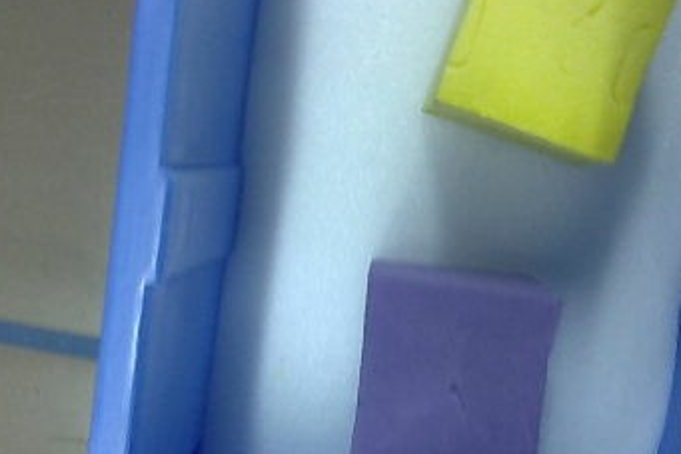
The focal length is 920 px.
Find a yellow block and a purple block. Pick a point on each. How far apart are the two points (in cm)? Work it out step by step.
Yellow block: at (562, 27), depth ≈ 27.3 cm
Purple block: at (456, 371), depth ≈ 28.7 cm
Gap across the image ≈ 10.6 cm
Depth gap = 28.7 − 27.3 = 1.4 cm
Straight-line distance = √(gap across the image² + depth gap²) = √(10.6² + 1.4²) = 10.7 cm
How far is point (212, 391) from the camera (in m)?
0.355
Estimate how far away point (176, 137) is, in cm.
25.5
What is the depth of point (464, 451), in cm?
29.2
